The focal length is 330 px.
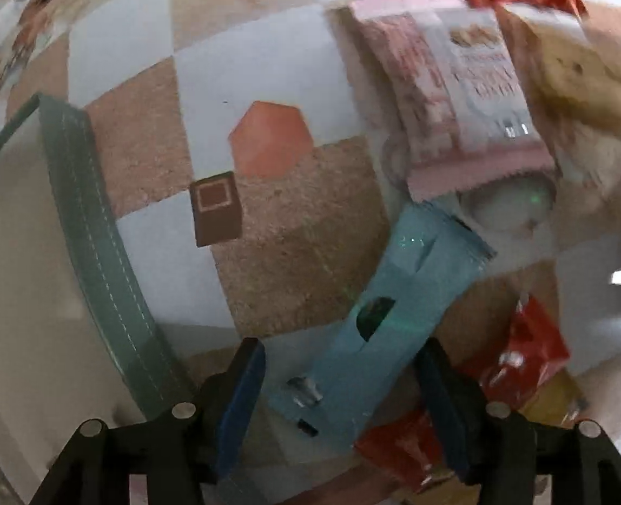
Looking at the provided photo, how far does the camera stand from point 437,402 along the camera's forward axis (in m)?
0.084

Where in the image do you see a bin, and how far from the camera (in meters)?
(93, 228), 0.103 meters

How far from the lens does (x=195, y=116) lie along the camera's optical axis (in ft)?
0.336

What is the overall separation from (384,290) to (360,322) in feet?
0.041

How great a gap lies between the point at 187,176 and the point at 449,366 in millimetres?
103

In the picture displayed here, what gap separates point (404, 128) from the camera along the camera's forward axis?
0.098 metres

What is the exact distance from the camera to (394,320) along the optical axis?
0.326 ft

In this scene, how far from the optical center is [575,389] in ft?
0.309

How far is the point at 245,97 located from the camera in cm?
10.0

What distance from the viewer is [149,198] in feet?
0.353

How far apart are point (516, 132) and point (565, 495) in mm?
107

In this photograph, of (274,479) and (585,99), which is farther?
(274,479)

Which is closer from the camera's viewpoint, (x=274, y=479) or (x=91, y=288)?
(x=91, y=288)

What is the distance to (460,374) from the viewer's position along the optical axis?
0.084 m

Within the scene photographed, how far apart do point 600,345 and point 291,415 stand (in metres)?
0.127

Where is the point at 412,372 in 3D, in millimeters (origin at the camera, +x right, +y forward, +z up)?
(36, 109, -43)

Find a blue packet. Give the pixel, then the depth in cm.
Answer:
(390, 326), 10.0 cm

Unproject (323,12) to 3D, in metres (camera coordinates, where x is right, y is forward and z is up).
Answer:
(0.003, 0.094, 0.083)
